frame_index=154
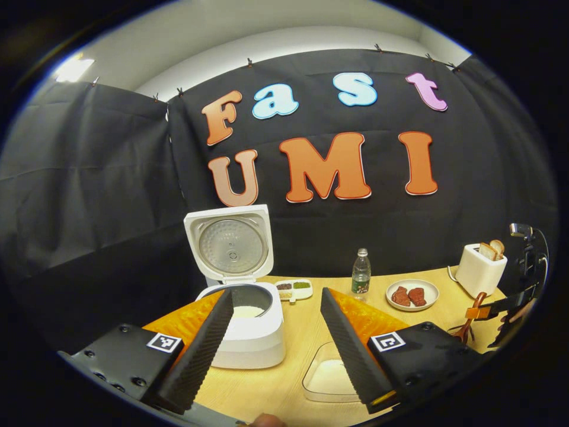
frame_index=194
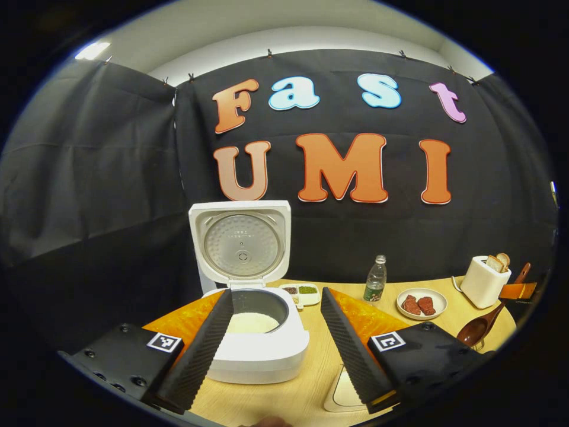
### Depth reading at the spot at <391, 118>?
58.9 centimetres

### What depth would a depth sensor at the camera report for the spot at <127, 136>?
60.8 centimetres

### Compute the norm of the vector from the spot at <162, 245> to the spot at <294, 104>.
102.1 centimetres

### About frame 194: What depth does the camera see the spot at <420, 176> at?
58.6 centimetres

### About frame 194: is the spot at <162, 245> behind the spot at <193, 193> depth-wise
No

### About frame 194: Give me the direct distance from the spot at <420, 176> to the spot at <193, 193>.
116.3 centimetres

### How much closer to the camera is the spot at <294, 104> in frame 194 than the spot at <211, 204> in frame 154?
38.1 centimetres

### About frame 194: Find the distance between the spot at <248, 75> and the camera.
78.3 centimetres

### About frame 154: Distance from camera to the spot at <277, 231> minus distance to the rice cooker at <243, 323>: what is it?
62.1 centimetres

